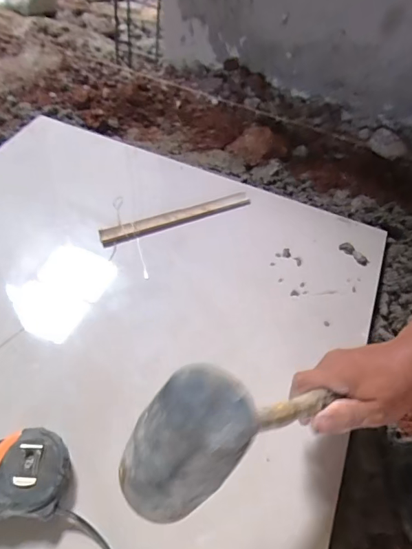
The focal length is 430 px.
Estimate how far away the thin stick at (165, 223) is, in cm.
61.0
